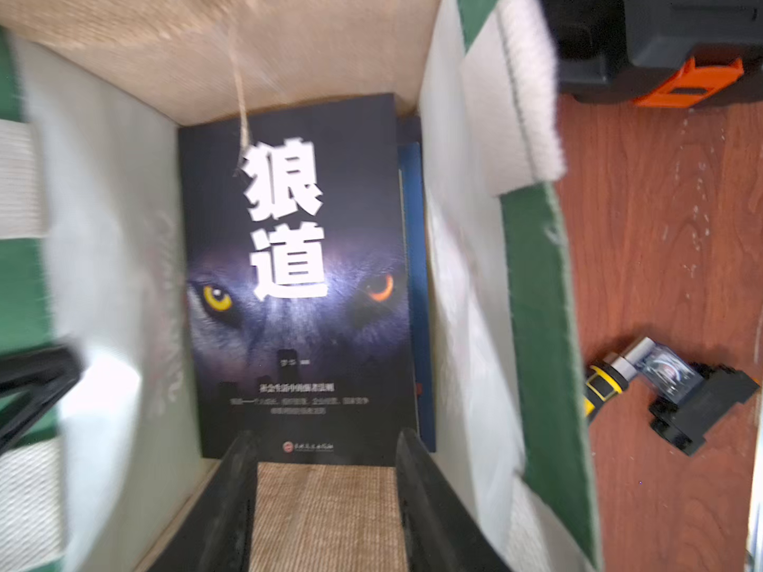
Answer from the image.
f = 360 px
How far apart are the jaw tips and the black plastic case near <661, 12>? Tell me briefly.
Close to 0.29 m.
After going 0.3 m forward, am I still short of the dark book near <294, 278>?
Nope
The gripper tips — how far from the blue book near <416, 292>? Tell me briefly.
Looks like 0.14 m.
do i go right to grab the dark book near <294, 278>?
Nope
